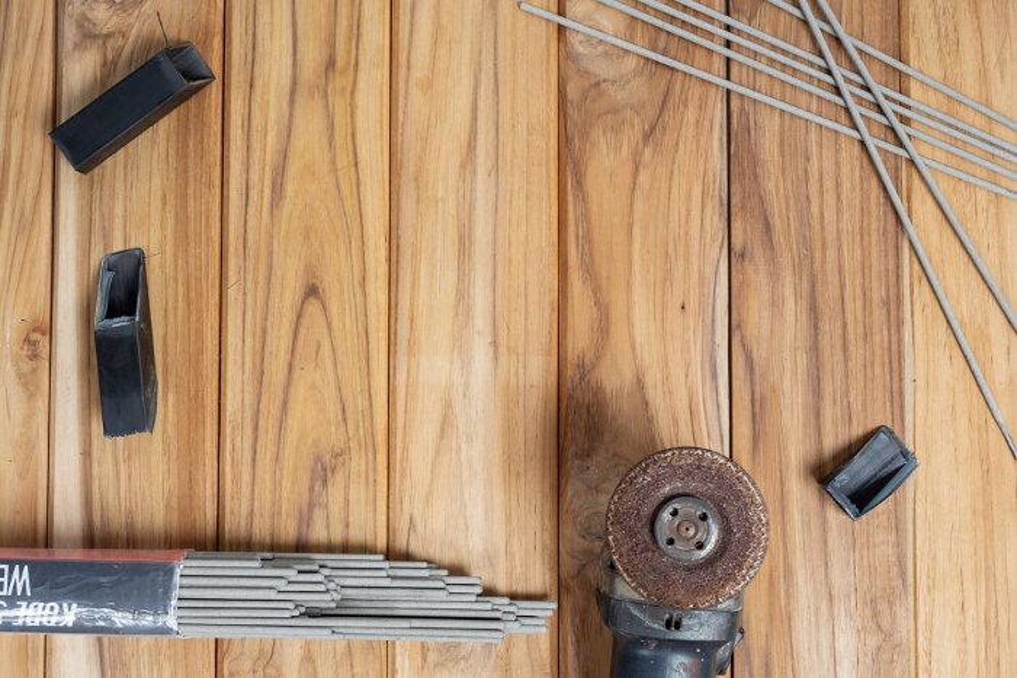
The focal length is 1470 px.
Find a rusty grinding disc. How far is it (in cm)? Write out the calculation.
Position in the image: (687, 529)
Opposite edges: (641, 462), (734, 594)
Size in pixels = sqrt((734 - 641)**2 + (594 - 462)**2) = 161 px
Real size ~ 10.0 cm
Distance from the camera = focal length * real size / size in pixels = 1470 * 10.0 / 161 = 91.3 cm
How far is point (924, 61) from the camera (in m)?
1.045
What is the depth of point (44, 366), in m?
1.037
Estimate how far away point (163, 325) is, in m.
1.035
